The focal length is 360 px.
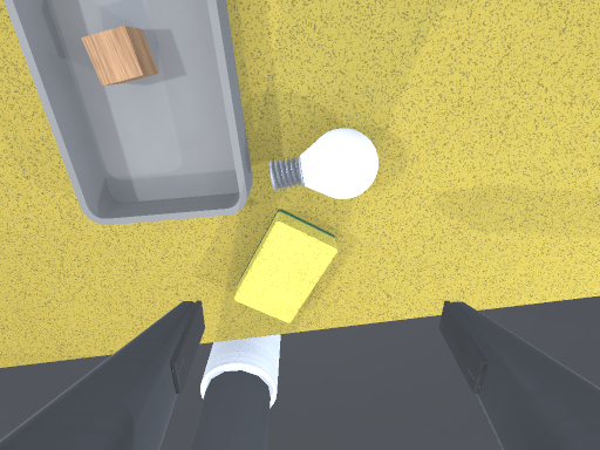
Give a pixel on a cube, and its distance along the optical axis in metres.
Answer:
[120,55], 0.255 metres

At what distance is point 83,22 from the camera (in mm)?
275

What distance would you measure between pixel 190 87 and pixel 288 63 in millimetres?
83

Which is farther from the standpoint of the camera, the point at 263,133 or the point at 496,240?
the point at 496,240

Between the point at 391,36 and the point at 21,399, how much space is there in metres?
1.761

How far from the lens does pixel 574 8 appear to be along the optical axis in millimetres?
274

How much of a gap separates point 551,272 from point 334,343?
0.961 metres

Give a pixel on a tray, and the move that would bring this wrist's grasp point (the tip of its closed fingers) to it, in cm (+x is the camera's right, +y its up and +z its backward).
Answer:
(145, 121), offset (-14.1, 12.5, -15.9)

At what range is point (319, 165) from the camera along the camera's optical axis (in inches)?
10.83

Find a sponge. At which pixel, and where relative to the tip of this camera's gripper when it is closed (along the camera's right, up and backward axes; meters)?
(285,266), offset (-0.023, -0.002, -0.185)

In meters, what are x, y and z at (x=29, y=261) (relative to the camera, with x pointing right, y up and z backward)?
(-0.277, -0.038, -0.366)

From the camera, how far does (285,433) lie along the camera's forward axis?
144.4cm

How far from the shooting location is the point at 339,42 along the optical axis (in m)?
0.284

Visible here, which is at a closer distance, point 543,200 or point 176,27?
point 176,27

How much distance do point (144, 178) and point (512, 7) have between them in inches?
13.13

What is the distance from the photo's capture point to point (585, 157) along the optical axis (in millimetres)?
323

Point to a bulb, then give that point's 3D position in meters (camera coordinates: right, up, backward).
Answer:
(331,165), at (0.023, 0.045, -0.270)

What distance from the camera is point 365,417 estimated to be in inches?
55.44

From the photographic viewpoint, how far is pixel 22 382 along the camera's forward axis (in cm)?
132.4

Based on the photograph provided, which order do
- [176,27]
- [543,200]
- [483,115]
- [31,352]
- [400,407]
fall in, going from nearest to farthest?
[176,27] → [483,115] → [543,200] → [31,352] → [400,407]

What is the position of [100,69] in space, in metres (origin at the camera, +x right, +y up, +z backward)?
(-0.145, 0.112, -0.259)
